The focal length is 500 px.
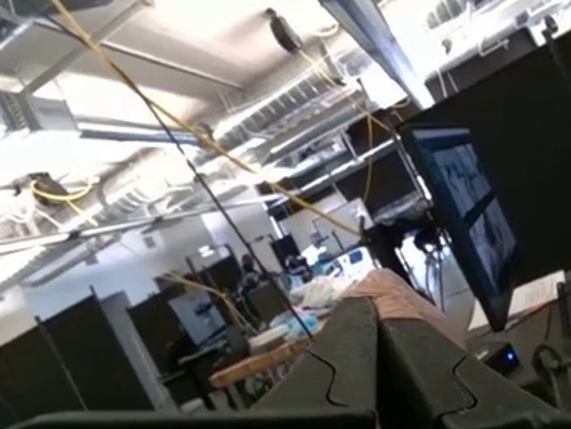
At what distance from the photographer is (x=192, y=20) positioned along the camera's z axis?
3554mm

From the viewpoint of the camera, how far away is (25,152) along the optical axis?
3.591m

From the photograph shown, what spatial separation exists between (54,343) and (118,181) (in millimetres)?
1836

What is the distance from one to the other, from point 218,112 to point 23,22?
257.3 centimetres

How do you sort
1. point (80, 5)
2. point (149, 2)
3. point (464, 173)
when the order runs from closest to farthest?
1. point (464, 173)
2. point (80, 5)
3. point (149, 2)

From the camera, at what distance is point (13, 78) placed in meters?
3.344

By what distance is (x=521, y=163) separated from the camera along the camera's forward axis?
2.243 metres

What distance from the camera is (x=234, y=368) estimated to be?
8.471 feet

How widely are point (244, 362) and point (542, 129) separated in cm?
185.7

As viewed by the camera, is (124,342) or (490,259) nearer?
(490,259)

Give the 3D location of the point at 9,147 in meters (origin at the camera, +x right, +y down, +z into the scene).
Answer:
(-1.783, -0.429, 3.417)

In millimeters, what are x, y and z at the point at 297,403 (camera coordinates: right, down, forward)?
(2, 23, 60)

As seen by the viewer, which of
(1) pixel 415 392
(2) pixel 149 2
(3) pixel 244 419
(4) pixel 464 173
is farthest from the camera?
(2) pixel 149 2

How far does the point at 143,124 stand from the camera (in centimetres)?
423.6

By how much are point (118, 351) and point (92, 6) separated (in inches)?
81.46

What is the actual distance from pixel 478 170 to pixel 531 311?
0.396m

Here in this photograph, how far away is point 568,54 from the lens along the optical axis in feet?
6.992

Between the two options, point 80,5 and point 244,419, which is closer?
point 244,419

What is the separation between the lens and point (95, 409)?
10.785 ft

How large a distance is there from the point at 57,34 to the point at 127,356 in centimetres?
204.0

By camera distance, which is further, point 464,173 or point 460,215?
point 464,173

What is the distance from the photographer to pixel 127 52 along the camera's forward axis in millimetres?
3636

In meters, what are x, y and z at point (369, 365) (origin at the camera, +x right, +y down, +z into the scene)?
(0.012, 0.022, 0.071)
